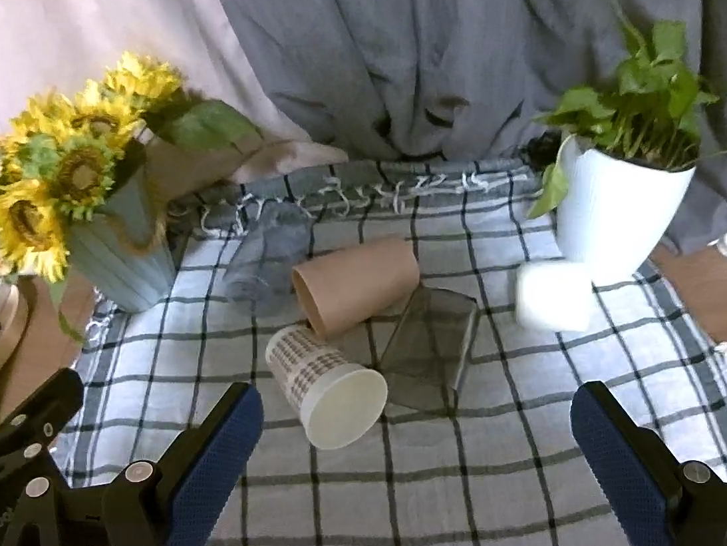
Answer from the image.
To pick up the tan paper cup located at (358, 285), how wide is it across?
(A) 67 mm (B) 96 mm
A
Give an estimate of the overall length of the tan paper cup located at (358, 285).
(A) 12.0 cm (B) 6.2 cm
A
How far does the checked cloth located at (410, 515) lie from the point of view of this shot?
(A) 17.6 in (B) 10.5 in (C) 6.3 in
B
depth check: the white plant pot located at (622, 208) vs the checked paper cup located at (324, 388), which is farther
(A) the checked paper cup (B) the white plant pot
B
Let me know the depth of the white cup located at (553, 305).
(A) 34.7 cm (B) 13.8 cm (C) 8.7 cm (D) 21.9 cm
A
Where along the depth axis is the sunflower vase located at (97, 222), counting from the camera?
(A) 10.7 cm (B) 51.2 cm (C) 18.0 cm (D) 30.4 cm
D
